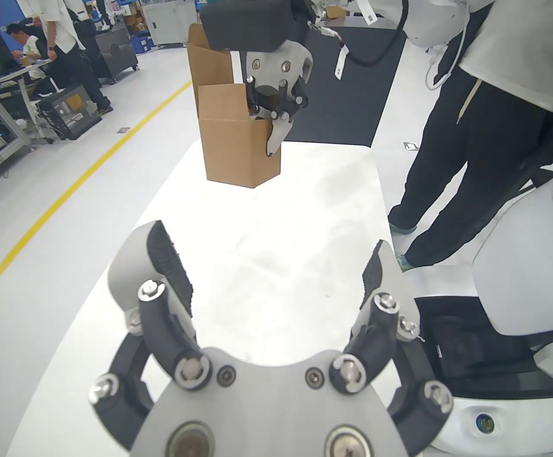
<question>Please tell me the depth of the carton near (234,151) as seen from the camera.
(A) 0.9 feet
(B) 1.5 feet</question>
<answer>A</answer>
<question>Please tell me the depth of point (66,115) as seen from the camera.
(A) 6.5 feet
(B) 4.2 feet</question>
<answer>A</answer>
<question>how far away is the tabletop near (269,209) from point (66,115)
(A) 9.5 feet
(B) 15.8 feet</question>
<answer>A</answer>
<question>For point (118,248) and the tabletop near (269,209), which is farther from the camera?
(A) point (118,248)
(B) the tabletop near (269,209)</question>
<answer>A</answer>
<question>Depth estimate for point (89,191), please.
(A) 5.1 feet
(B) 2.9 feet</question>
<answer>A</answer>
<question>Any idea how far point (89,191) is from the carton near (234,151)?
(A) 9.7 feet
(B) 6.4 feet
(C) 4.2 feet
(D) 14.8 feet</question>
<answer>B</answer>
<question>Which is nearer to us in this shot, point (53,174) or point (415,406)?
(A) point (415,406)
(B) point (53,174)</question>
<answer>A</answer>
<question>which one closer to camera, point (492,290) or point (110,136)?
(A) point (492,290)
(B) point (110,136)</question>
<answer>A</answer>
